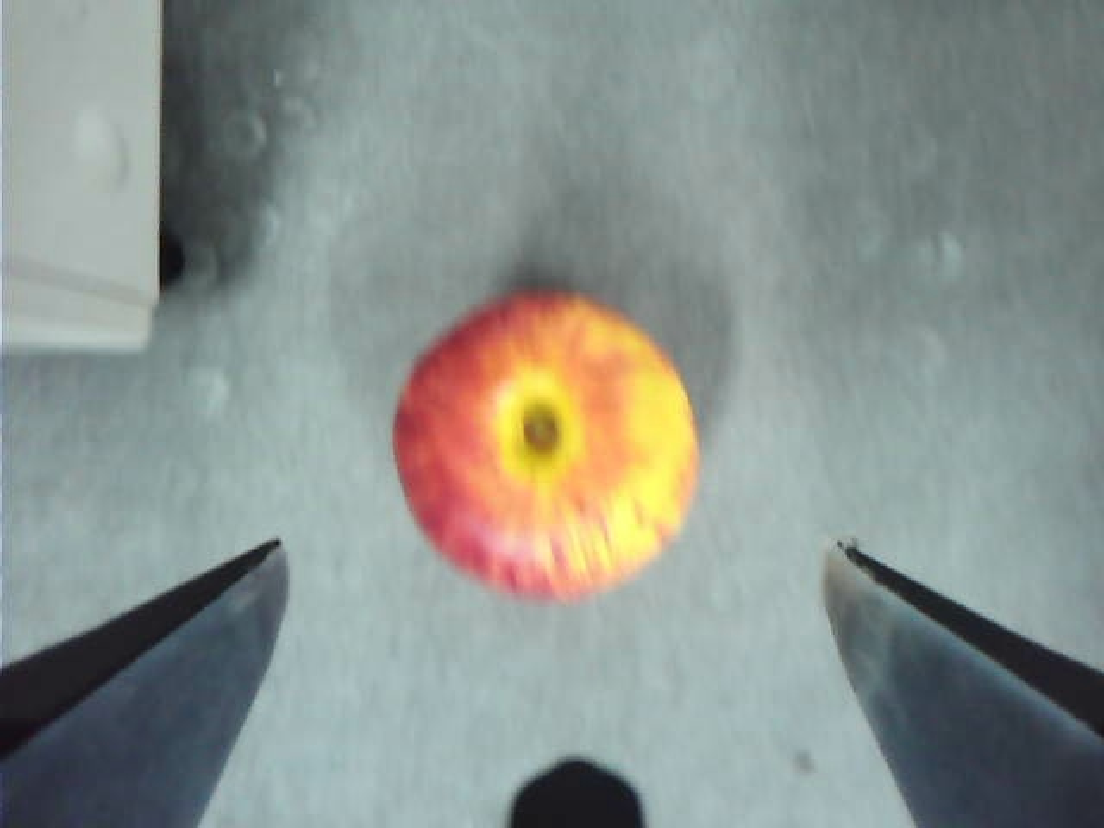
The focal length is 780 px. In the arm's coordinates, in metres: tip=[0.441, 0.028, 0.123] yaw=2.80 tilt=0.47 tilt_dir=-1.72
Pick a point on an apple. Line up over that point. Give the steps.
Apple: pixel (545, 445)
Where the gripper would land: (582, 540)
Offset right in the picture: about -0.008 m
Offset up in the picture: about 0.022 m
Picture right, in the arm's axes = (cos(yaw), sin(yaw)) = (cos(2.80), sin(2.80)) = (-0.942, 0.335)
Picture up, in the arm's axes = (-sin(yaw), cos(yaw)) = (-0.335, -0.942)
Move = offset right * picture right + offset up * picture up = -0.008 * (-0.942, 0.335) + 0.022 * (-0.335, -0.942) = (0.000, -0.023) m
Goal = tip + move = (0.441, 0.028) + (0.000, -0.023) = (0.441, 0.005) m
Distance to move = sqrt(0.000^2 + (-0.023)^2) = 0.023 m
Lined up to begin with (within 0.02 m)? 0.023 >= 0.02, so no
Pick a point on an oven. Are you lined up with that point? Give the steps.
Oven: pixel (76, 171)
Where the gripper would land: (582, 540)
Offset right in the picture: about -0.114 m
Offset up in the picture: about 0.082 m
Picture right, in the arm's axes = (cos(yaw), sin(yaw)) = (cos(2.80), sin(2.80)) = (-0.942, 0.335)
Picture up, in the arm's axes = (-sin(yaw), cos(yaw)) = (-0.335, -0.942)
Move = offset right * picture right + offset up * picture up = -0.114 * (-0.942, 0.335) + 0.082 * (-0.335, -0.942) = (0.080, -0.115) m
Goal = tip + move = (0.441, 0.028) + (0.080, -0.115) = (0.521, -0.087) m
Distance to move = sqrt(0.080^2 + (-0.115)^2) = 0.140 m
Lined up (within 0.02 m)? 0.140 >= 0.02, so no
